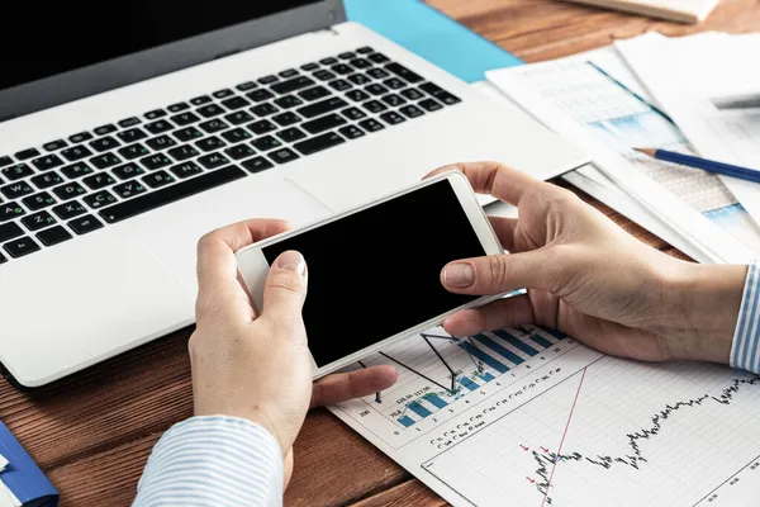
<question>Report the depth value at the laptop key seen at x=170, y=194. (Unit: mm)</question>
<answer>835 millimetres</answer>
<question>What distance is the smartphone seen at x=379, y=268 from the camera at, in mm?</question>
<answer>729 millimetres</answer>
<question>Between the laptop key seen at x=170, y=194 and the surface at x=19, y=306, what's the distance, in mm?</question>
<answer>126 millimetres</answer>
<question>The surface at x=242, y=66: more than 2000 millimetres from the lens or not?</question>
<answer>No</answer>
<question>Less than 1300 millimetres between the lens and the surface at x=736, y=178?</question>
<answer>Yes</answer>
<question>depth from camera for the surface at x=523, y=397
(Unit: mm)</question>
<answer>711 millimetres</answer>
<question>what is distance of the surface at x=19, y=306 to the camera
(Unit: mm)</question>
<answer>750 millimetres</answer>
